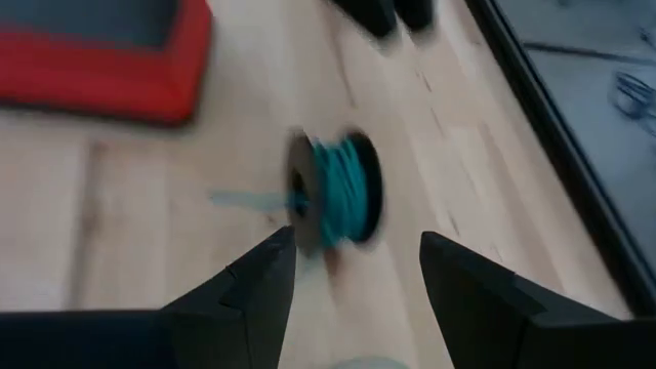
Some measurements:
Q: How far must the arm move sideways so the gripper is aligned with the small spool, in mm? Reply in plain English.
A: Approximately 24 millimeters to the left.
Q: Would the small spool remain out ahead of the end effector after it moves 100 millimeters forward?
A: Nope
